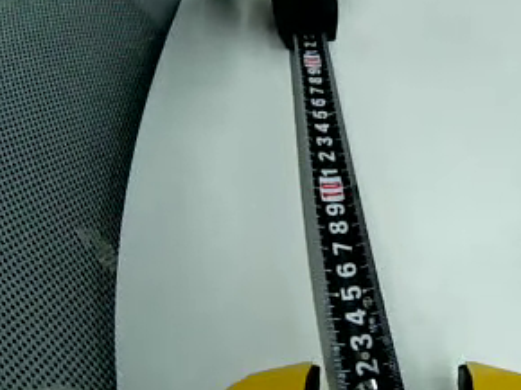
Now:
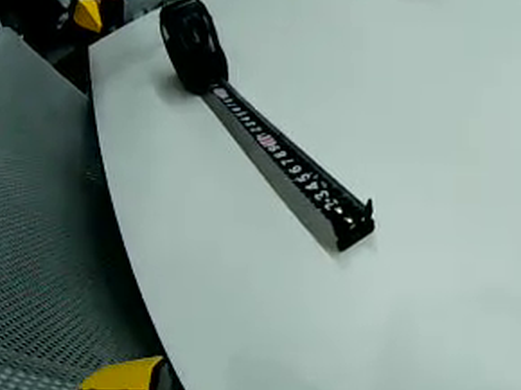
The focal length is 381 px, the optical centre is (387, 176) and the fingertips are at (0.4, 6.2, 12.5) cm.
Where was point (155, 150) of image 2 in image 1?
[207, 120]
